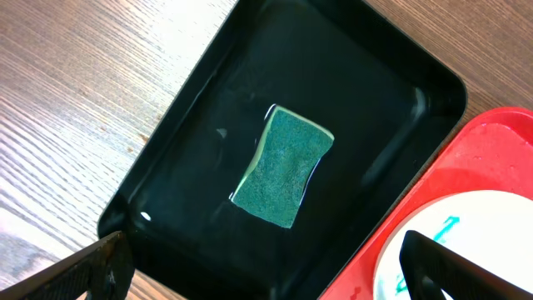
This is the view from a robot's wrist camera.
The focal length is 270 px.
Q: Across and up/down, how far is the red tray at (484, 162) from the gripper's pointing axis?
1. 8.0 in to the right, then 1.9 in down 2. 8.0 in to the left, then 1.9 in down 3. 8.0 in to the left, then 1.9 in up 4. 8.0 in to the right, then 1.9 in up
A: 1
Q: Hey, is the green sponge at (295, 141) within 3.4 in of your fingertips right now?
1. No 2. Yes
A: 1
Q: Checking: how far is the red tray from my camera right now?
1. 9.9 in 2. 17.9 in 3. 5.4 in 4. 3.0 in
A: 1
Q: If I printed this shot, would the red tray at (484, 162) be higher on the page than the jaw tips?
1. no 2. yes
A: 2
